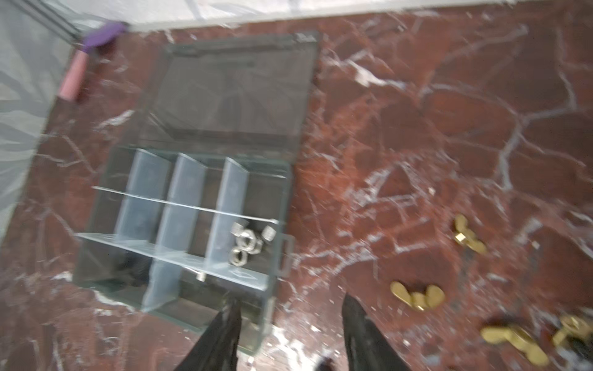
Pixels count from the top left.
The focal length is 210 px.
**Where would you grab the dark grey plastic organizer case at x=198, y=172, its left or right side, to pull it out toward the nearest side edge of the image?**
left

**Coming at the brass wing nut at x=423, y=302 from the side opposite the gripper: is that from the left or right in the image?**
right

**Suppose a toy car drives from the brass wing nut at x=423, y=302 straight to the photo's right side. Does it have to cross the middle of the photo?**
no

